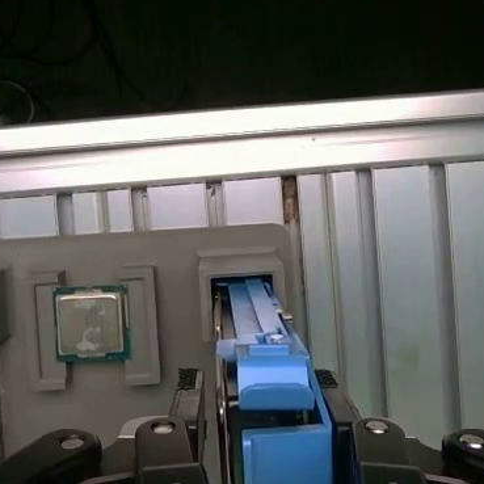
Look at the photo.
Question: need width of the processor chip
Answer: 3.4 cm

